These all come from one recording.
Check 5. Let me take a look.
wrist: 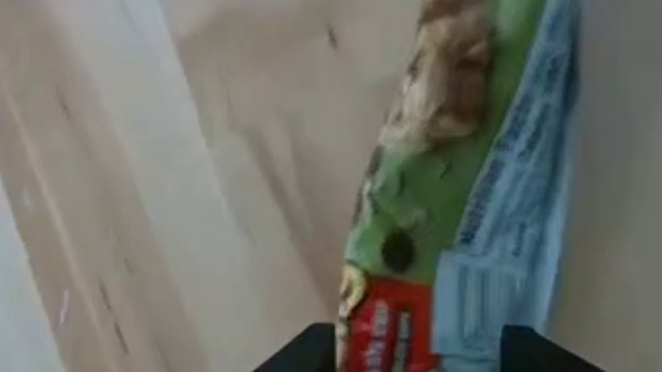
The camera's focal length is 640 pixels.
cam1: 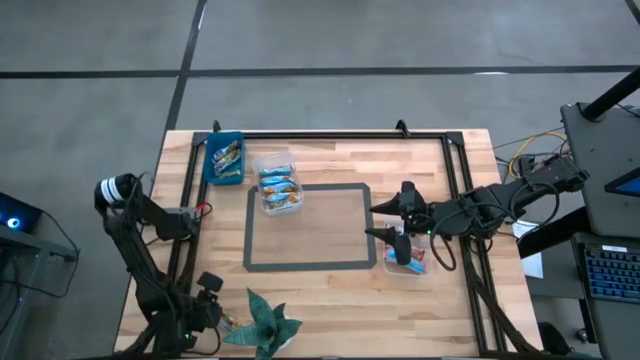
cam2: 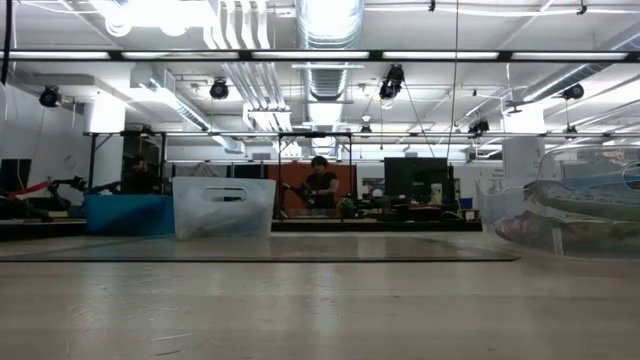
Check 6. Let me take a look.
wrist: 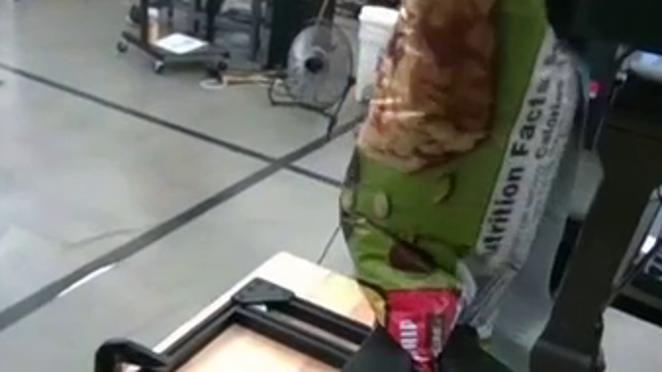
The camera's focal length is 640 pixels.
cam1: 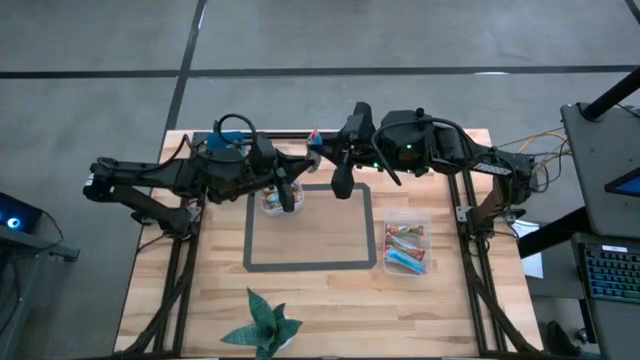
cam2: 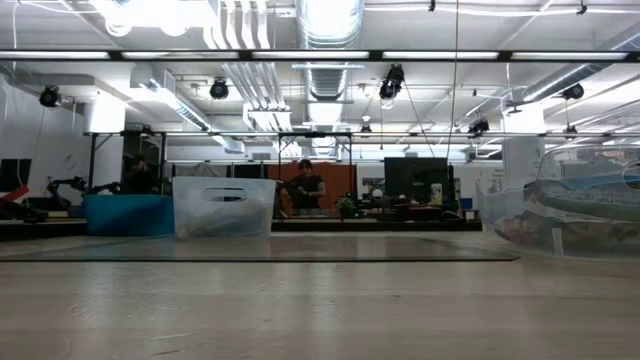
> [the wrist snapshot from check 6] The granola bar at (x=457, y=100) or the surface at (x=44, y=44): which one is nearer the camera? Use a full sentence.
Between the granola bar at (x=457, y=100) and the surface at (x=44, y=44), the one closer to the camera is the granola bar at (x=457, y=100).
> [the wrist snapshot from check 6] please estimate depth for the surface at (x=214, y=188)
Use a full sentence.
Along the camera's viewing axis, the surface at (x=214, y=188) is 292.4 cm out.
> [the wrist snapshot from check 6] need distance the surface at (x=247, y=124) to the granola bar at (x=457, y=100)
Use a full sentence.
The segment joining the surface at (x=247, y=124) and the granola bar at (x=457, y=100) has a length of 364.1 cm.
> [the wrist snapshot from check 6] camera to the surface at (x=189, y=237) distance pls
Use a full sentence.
The estimated depth of the surface at (x=189, y=237) from the camera is 252.7 cm.
